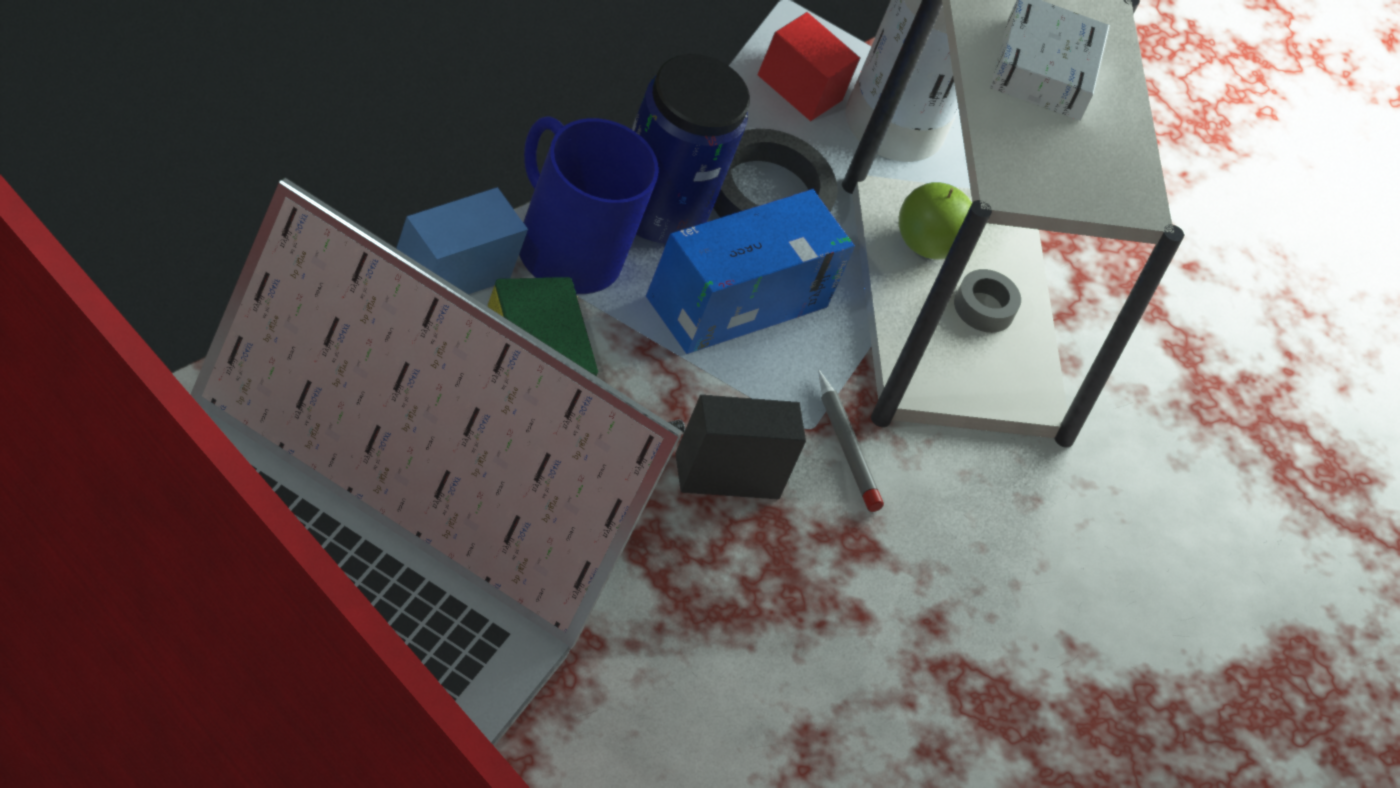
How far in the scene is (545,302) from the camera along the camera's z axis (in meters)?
3.356

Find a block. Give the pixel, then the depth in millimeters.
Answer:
(466,240), 3333 millimeters

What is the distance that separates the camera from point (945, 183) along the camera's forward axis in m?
3.502

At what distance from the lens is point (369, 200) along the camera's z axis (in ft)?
14.709

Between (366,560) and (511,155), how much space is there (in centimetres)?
144.9

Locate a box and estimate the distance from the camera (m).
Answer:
(749, 271), 3.370 m

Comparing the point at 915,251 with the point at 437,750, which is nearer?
the point at 437,750

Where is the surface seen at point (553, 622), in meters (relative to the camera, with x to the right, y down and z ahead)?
(-0.108, 0.169, 3.176)

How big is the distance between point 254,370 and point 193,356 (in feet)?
3.649

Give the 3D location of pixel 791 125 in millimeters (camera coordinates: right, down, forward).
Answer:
(76, -224, 3595)

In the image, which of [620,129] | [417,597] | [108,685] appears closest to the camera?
[108,685]

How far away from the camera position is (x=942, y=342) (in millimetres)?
3465

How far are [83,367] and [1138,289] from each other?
3.051ft

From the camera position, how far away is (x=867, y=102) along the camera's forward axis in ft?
11.738

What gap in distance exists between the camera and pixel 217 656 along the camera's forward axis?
274.9 centimetres

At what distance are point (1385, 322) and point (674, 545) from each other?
2.355 ft

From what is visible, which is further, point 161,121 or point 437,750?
point 161,121

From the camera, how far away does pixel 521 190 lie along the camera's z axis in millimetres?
4549

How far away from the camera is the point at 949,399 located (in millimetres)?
3428
